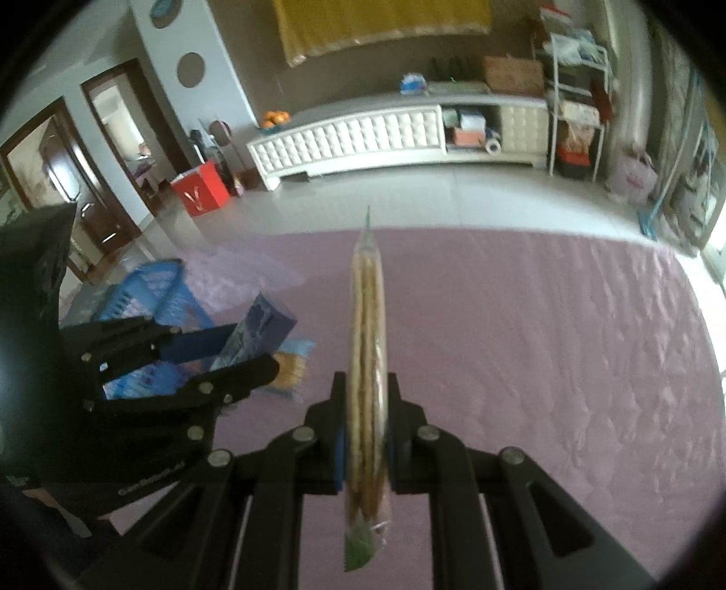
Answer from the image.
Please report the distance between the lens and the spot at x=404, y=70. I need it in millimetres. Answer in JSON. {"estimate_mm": 1106}
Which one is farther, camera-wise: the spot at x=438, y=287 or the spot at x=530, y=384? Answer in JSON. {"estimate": "spot at x=438, y=287"}
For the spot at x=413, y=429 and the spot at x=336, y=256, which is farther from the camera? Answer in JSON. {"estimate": "spot at x=336, y=256"}
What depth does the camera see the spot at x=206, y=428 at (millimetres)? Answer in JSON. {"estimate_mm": 107}
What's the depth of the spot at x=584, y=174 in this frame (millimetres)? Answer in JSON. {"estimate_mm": 974}
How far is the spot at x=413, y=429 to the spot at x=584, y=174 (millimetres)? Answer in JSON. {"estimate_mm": 1618}
